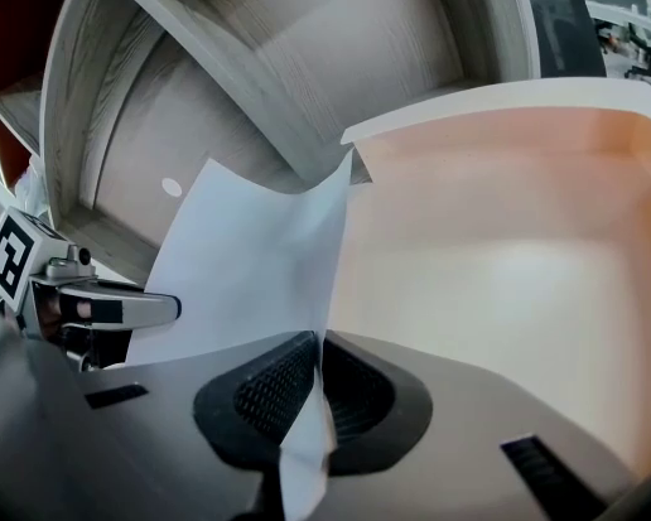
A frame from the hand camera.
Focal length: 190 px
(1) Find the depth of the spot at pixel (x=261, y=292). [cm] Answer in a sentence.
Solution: Looking through the camera, the spot at pixel (x=261, y=292) is about 15.7 centimeters away.
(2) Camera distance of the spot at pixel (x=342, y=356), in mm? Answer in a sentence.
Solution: From the lens, the spot at pixel (x=342, y=356) is about 88 millimeters away.
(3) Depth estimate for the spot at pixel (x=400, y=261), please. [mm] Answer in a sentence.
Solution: The camera is separated from the spot at pixel (x=400, y=261) by 114 millimeters.
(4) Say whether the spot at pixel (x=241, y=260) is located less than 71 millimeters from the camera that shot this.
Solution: no
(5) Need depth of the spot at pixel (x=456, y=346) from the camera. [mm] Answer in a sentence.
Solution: From the lens, the spot at pixel (x=456, y=346) is about 80 millimeters away.
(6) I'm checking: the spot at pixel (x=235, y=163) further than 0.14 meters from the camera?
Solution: yes
